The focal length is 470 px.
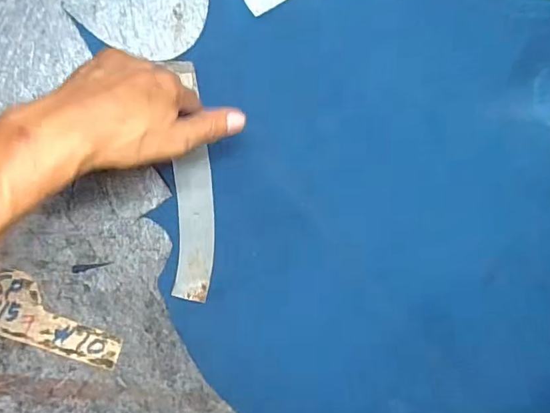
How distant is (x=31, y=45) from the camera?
39.2cm

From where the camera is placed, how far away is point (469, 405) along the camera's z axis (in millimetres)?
466

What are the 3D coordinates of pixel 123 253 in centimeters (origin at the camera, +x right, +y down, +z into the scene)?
(-13.6, 4.2, 41.2)

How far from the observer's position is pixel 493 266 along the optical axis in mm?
464

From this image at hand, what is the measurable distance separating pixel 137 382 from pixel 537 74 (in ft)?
1.55

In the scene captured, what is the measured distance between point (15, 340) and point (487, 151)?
0.47 m

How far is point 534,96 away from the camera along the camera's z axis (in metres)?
0.47

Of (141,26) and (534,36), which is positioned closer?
(141,26)

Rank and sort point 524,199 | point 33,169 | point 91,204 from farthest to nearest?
1. point 524,199
2. point 91,204
3. point 33,169

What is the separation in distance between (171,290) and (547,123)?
1.268ft

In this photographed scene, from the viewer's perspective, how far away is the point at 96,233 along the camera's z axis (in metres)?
0.41

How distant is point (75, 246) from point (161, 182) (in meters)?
0.09

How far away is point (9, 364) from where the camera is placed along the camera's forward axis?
39.6 centimetres

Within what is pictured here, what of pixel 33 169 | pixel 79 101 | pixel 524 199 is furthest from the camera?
pixel 524 199

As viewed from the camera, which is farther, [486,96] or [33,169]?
[486,96]

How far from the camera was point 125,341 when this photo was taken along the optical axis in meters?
0.41

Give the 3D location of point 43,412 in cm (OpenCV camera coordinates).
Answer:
(-20.4, 18.1, 40.1)

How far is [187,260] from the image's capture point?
417 mm

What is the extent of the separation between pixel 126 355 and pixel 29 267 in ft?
0.38

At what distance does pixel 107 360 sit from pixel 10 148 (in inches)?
9.35

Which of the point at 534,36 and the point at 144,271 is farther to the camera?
the point at 534,36

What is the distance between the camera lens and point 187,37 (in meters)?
0.41

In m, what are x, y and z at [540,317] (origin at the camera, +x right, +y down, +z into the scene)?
(0.248, 0.104, 0.461)
